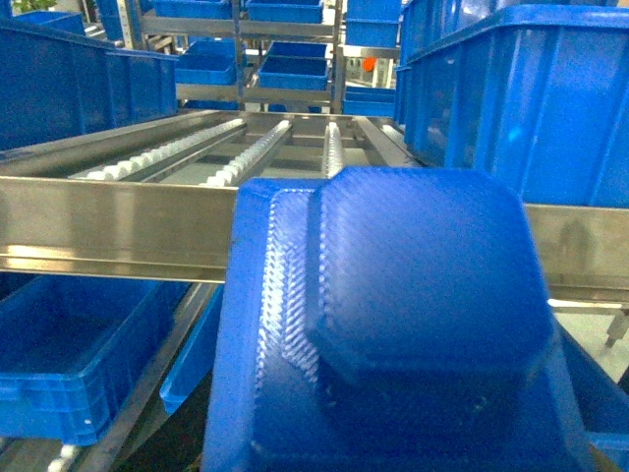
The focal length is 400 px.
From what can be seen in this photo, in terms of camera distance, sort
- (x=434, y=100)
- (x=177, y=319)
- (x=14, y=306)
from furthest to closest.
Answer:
(x=177, y=319) → (x=14, y=306) → (x=434, y=100)

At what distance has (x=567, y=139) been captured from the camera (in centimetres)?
35.1

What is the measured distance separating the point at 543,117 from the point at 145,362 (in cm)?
90.7

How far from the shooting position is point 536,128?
0.345 metres

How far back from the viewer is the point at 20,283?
1.123 m

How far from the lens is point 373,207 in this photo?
0.065m

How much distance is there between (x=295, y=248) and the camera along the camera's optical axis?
2.67 inches

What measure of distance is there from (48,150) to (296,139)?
78.3 centimetres

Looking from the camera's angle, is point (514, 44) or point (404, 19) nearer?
point (514, 44)

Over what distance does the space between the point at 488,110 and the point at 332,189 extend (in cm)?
34.8

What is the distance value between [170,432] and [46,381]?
2.466 feet

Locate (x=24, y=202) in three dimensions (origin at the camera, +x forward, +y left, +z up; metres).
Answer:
(0.366, 0.278, 0.041)

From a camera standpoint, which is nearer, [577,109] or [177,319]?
[577,109]

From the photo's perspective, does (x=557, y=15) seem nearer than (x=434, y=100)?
Yes

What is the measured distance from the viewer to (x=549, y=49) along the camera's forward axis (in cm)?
32.3

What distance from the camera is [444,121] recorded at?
49.6cm

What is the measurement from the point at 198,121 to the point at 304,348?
1102 mm

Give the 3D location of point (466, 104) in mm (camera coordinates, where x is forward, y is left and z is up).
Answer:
(405, -146, 145)

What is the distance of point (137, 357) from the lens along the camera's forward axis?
861 millimetres

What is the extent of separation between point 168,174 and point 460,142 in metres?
0.477

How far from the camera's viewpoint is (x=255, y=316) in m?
0.065

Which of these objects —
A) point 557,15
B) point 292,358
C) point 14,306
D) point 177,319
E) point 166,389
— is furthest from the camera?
point 177,319

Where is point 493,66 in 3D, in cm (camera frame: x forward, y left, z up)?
(34.8, -15.0, 15.9)
